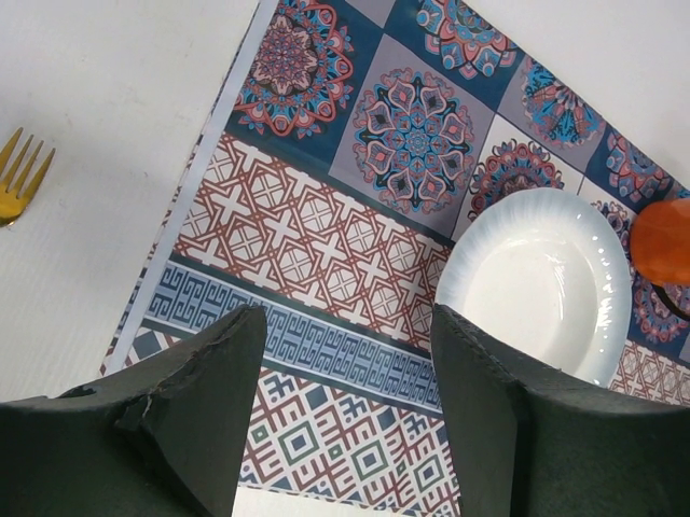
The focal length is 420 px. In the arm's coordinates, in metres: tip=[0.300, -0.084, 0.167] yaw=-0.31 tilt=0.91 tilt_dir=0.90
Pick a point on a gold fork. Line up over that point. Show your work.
Gold fork: pixel (15, 199)
Where the gripper would land: (256, 279)
Offset right in the picture: about -0.134 m
Offset up in the picture: about 0.048 m
Picture right, in the arm's axes = (cos(yaw), sin(yaw)) = (cos(-0.31), sin(-0.31)) = (0.952, -0.305)
Picture up, in the arm's axes = (-sin(yaw), cos(yaw)) = (0.305, 0.952)
Move = offset right * picture right + offset up * picture up = -0.134 * (0.952, -0.305) + 0.048 * (0.305, 0.952) = (-0.113, 0.087) m
Target = tip + move = (0.300, -0.084) + (-0.113, 0.087) = (0.187, 0.003) m
Distance to move = sqrt((-0.113)^2 + 0.087^2) = 0.143 m
Lined up before the move (within 0.02 m)? 0.143 >= 0.02, so no
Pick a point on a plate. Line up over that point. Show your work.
Plate: pixel (537, 271)
Where the gripper would land: (256, 279)
Offset right in the picture: about 0.240 m
Offset up in the picture: about 0.000 m
Picture right, in the arm's axes = (cos(yaw), sin(yaw)) = (cos(-0.31), sin(-0.31)) = (0.952, -0.305)
Picture up, in the arm's axes = (-sin(yaw), cos(yaw)) = (0.305, 0.952)
Move = offset right * picture right + offset up * picture up = 0.240 * (0.952, -0.305) + 0.000 * (0.305, 0.952) = (0.228, -0.073) m
Target = tip + move = (0.300, -0.084) + (0.228, -0.073) = (0.528, -0.157) m
Distance to move = sqrt(0.228^2 + (-0.073)^2) = 0.239 m
Lined up before the move (within 0.02 m)? 0.239 >= 0.02, so no
